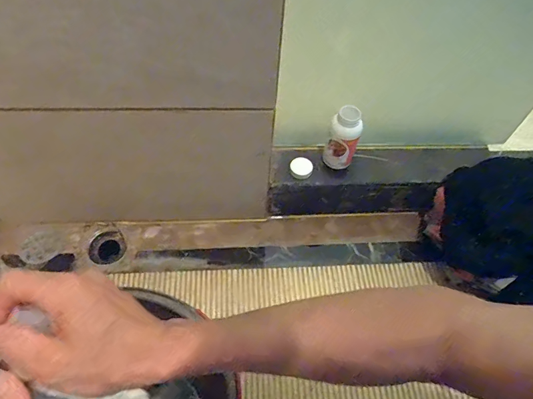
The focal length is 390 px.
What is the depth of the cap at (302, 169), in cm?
69.0
